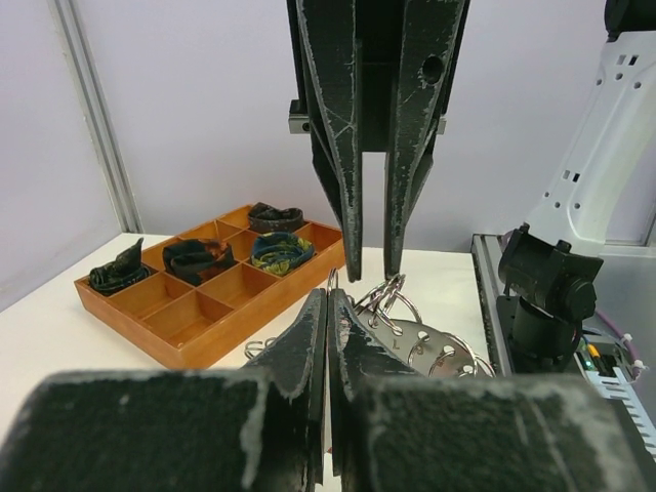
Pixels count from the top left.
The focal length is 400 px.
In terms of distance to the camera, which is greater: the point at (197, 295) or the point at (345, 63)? The point at (197, 295).
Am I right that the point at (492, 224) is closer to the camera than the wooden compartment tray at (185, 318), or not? No.
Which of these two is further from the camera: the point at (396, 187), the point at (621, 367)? The point at (621, 367).
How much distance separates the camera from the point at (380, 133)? About 19.6 centimetres.
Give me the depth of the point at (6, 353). About 51.5 centimetres.
